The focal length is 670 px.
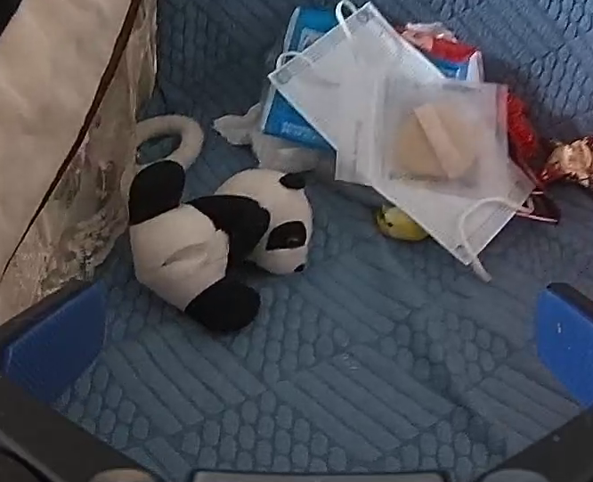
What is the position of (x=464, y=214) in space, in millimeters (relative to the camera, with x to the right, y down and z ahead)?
(108, -16, 421)

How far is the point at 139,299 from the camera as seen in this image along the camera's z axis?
1.252 feet

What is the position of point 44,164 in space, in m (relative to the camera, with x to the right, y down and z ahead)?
(-0.123, -0.034, 0.309)

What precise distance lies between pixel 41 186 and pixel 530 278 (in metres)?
0.31

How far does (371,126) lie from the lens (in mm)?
435

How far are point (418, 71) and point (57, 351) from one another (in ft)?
1.26

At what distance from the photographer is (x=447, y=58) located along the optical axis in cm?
46.7

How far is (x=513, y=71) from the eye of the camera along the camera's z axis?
1.596 feet

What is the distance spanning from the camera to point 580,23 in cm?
44.1

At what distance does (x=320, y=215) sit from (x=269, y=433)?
0.16 metres

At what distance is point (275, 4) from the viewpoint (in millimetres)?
464

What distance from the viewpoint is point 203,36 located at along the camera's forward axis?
18.61 inches

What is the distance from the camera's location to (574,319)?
11.9 cm

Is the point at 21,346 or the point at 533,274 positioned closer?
the point at 21,346

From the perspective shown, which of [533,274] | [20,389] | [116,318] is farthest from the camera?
[533,274]

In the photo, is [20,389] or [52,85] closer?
[20,389]

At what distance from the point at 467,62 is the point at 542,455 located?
1.408 feet

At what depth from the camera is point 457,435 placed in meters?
0.35

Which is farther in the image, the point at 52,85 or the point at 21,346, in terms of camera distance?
the point at 52,85

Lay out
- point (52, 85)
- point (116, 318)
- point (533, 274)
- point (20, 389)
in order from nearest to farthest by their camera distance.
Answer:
point (20, 389)
point (52, 85)
point (116, 318)
point (533, 274)

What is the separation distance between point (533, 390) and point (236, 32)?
0.32m

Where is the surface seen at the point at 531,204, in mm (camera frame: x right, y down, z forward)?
(165, -23, 452)

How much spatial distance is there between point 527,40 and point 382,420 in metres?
0.30
